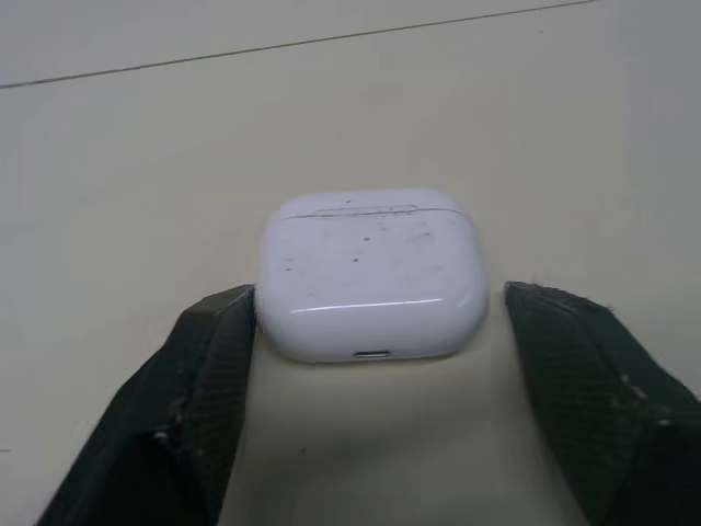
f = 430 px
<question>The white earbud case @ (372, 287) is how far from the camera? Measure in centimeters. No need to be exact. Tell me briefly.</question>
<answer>From the lens, the white earbud case @ (372, 287) is about 9 cm away.</answer>
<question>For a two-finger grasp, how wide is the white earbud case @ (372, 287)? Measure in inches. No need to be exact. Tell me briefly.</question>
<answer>The real-world width of the white earbud case @ (372, 287) is close to 2 in.</answer>
